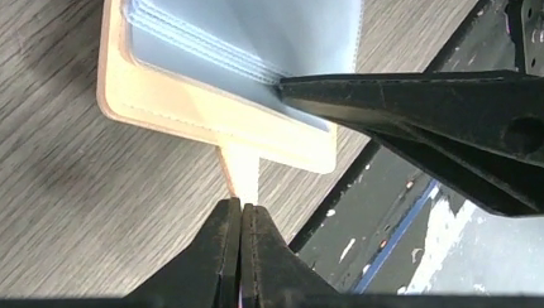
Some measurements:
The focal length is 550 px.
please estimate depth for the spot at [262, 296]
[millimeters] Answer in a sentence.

From the viewpoint of this photo, the spot at [262, 296] is 82 millimeters away.

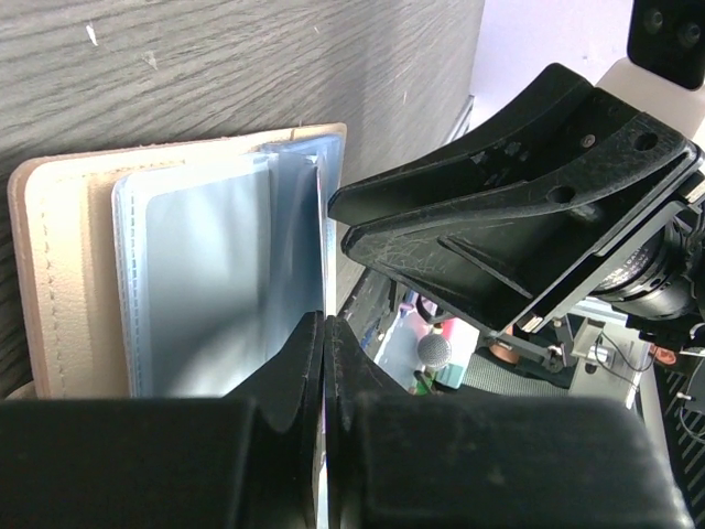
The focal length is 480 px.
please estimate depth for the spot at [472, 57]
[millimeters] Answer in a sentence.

From the viewpoint of this photo, the spot at [472, 57] is 579 millimeters away.

